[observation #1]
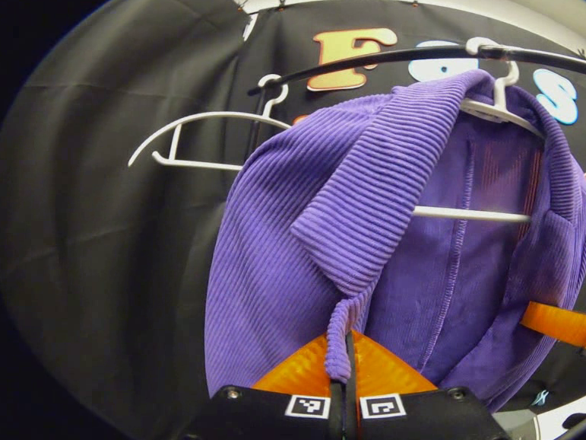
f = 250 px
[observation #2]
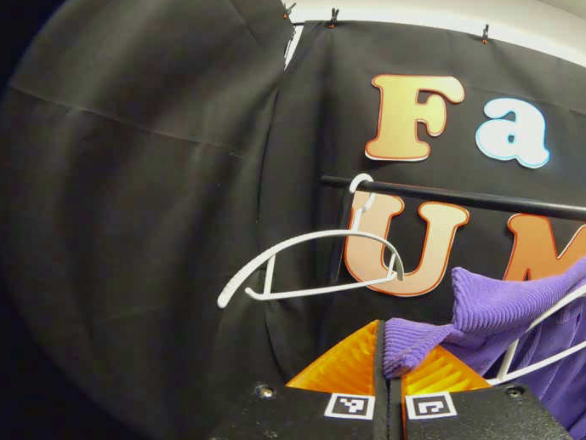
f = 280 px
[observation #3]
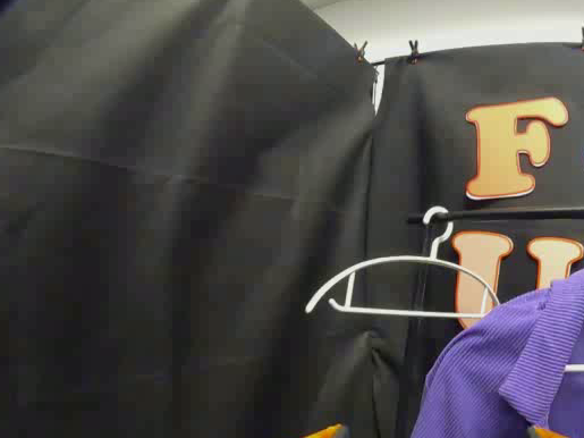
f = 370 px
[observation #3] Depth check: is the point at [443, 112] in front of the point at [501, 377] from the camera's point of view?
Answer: No.
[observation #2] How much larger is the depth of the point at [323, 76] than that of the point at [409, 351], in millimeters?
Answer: 666 mm.
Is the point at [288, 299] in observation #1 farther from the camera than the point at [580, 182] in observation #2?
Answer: No.
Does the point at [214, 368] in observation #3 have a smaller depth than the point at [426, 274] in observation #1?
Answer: No.
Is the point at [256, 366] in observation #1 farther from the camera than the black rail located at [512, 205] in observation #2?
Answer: No.
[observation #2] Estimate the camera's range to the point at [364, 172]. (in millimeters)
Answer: 672 mm.
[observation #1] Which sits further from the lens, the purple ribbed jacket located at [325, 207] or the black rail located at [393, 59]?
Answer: The black rail.
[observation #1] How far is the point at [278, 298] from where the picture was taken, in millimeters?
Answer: 138 mm.
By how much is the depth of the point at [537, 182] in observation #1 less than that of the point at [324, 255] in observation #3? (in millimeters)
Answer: 785 mm.
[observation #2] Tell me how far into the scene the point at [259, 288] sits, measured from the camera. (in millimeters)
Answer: 809 mm.
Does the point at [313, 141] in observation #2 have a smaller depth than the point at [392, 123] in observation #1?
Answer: No.
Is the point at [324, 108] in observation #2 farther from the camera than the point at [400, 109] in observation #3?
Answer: No.
